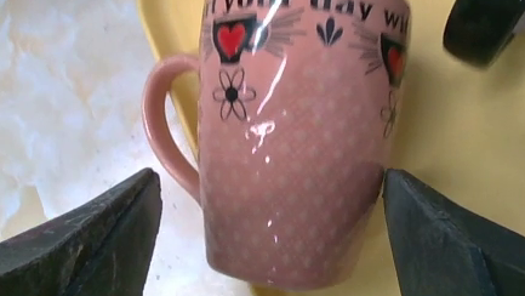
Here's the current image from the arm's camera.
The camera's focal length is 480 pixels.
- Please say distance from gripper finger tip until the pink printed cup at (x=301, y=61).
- 4.1 cm
